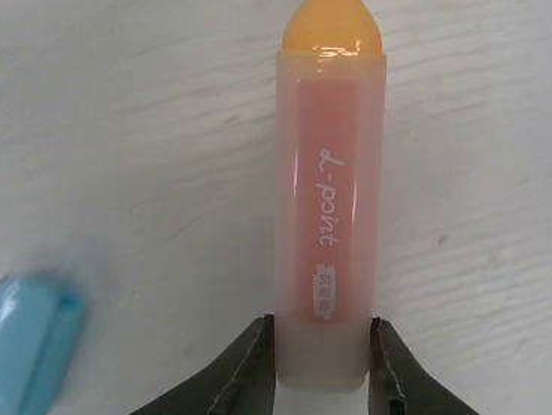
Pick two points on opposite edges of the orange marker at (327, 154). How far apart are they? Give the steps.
True span: about 2.2 cm
Endpoints: (280, 152), (380, 157)
Span in pixels = sqrt((380 - 280)^2 + (157 - 152)^2) = 100 px
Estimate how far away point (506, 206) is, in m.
0.17
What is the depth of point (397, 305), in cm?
17.6
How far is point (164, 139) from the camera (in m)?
0.16
